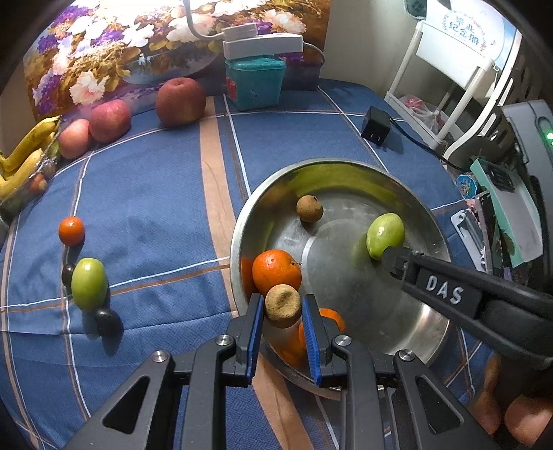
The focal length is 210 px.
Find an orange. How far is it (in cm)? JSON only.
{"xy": [277, 272], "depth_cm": 15.1}
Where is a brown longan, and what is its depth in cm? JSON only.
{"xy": [309, 208], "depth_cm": 19.5}
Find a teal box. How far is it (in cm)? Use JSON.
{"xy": [255, 83], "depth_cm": 24.3}
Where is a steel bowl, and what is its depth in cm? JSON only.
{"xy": [429, 222], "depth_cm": 20.5}
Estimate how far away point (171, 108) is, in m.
0.217
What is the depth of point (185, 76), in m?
0.252
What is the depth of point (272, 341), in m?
0.140
